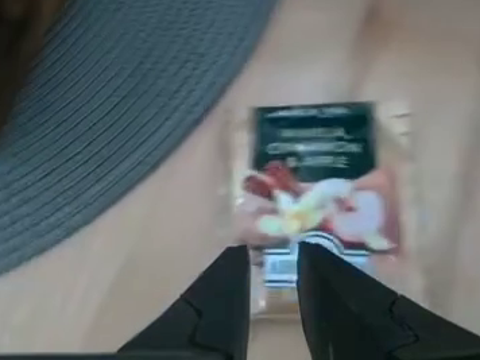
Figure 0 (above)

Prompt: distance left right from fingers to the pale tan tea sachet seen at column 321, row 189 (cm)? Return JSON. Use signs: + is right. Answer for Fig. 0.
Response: {"right_cm": 2.2}

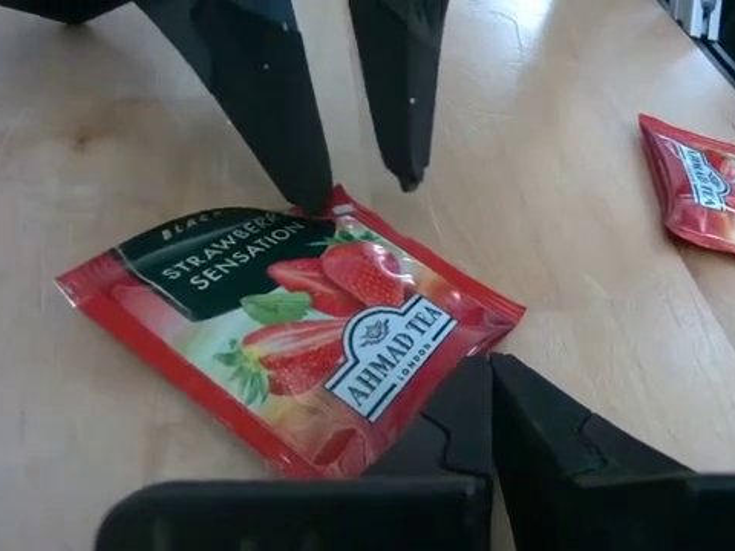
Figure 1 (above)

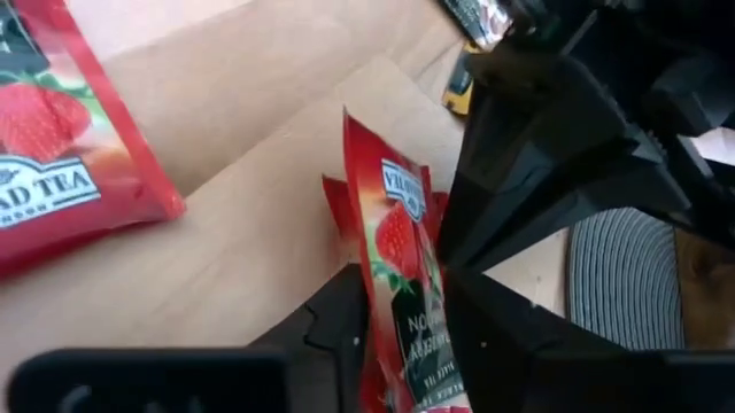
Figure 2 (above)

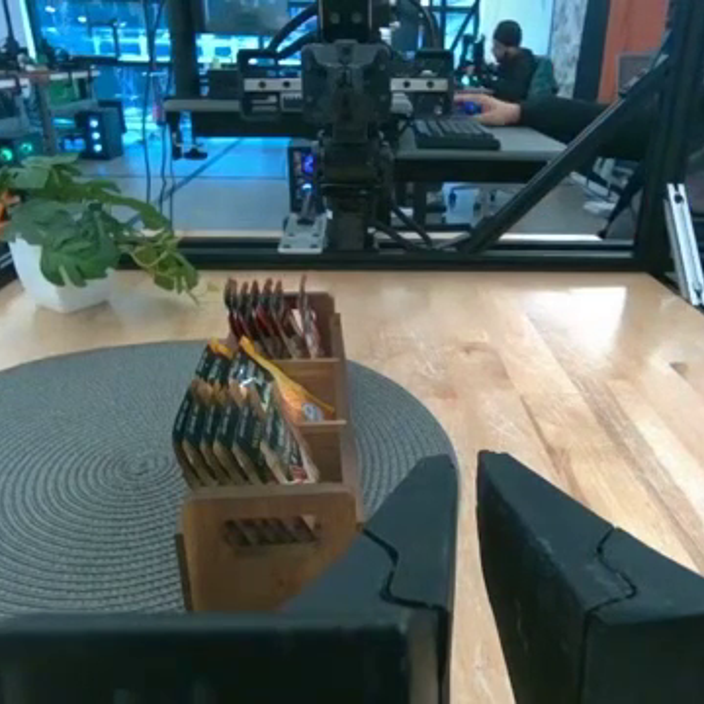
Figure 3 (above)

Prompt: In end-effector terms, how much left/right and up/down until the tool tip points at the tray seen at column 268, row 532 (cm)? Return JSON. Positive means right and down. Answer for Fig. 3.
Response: {"right_cm": -6.4, "down_cm": 9.9}

